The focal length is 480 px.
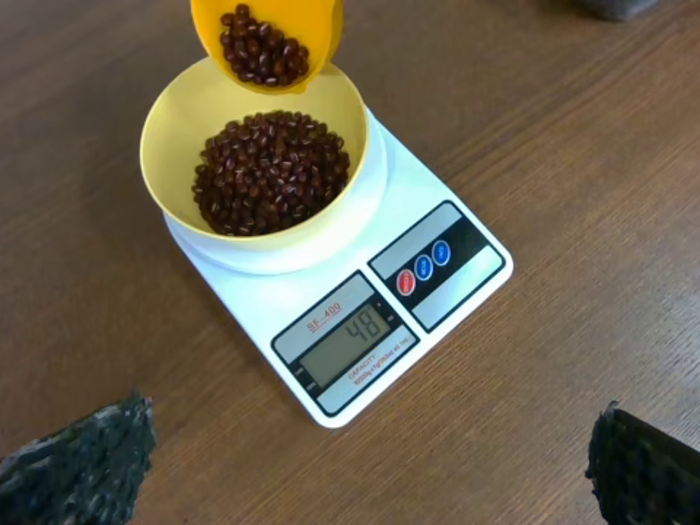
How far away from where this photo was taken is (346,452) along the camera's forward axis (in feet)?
0.885

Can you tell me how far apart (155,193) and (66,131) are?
18.0 cm

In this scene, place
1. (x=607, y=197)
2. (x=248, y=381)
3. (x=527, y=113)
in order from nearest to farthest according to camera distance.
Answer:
(x=248, y=381) < (x=607, y=197) < (x=527, y=113)

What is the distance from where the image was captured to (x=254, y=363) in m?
0.292

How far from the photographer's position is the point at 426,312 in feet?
0.915

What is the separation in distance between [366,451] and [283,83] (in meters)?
0.200

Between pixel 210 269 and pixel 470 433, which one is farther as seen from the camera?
pixel 210 269

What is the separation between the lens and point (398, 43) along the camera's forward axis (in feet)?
1.234

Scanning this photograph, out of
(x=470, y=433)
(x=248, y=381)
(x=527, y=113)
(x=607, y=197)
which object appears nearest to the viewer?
(x=470, y=433)

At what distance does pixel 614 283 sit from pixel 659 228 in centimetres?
5.4

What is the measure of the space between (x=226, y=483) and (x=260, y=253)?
0.131 m

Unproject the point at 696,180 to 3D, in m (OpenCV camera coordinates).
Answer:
(0.243, -0.058, 0.315)

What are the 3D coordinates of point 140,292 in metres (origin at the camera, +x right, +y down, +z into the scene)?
(-0.135, 0.019, 0.314)

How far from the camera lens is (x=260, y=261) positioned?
274mm

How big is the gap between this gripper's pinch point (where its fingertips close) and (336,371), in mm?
177

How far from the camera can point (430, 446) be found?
0.268m

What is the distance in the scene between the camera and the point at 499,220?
0.315 metres

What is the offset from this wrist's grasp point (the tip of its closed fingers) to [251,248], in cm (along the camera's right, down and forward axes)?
(-5.7, -4.1, 16.1)

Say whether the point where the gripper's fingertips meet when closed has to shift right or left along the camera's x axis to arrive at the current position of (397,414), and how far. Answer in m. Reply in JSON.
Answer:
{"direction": "right", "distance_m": 0.023}

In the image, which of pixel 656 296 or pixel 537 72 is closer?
pixel 656 296

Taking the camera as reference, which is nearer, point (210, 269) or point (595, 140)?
point (210, 269)

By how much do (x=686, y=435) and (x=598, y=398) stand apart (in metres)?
0.052

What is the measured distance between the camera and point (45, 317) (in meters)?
0.313

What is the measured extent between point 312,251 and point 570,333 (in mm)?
166

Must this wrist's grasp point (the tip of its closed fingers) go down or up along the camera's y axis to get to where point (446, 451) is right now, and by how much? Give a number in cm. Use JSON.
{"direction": "down", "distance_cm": 7.4}

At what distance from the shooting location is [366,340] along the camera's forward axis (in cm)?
27.4

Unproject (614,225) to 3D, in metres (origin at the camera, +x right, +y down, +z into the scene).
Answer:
(0.179, -0.025, 0.308)
